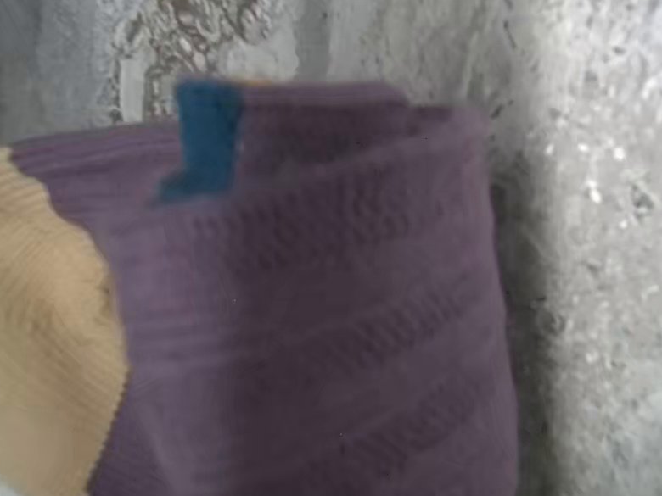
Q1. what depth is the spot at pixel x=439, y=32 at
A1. 3.0 in

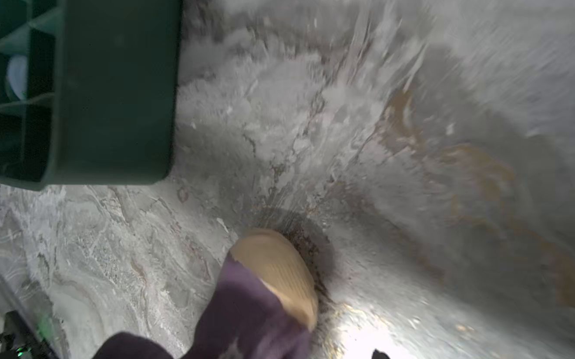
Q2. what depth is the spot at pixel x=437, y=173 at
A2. 5.4 in

